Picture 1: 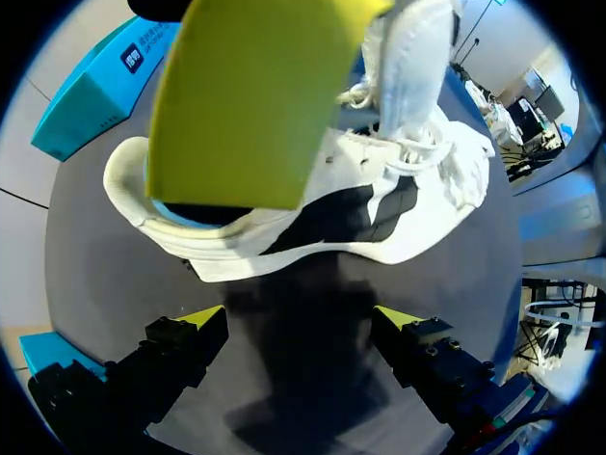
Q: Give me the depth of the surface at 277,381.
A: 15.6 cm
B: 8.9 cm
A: A
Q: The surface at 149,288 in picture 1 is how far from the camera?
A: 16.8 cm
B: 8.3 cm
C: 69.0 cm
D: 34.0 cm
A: A
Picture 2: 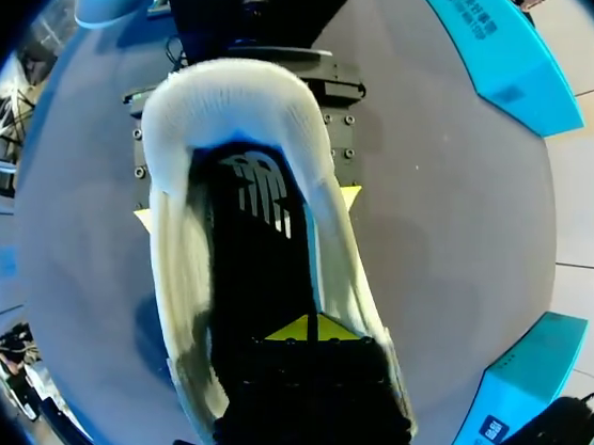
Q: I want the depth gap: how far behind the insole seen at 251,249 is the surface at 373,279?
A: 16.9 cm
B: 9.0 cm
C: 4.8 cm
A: C
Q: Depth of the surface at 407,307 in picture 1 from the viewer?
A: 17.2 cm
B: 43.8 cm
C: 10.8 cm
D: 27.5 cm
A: A
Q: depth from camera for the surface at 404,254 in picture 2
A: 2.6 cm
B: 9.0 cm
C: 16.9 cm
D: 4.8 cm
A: C
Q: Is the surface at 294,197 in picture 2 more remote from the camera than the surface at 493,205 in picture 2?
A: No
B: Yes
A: A
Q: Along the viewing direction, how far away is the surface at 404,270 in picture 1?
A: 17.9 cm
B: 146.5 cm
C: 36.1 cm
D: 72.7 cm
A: A
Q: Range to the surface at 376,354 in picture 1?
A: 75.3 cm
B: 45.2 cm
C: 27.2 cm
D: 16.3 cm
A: D
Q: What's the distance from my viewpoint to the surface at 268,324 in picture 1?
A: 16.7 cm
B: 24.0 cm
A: A
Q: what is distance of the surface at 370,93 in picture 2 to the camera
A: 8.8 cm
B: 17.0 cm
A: B
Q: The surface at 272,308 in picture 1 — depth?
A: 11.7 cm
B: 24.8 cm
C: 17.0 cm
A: C
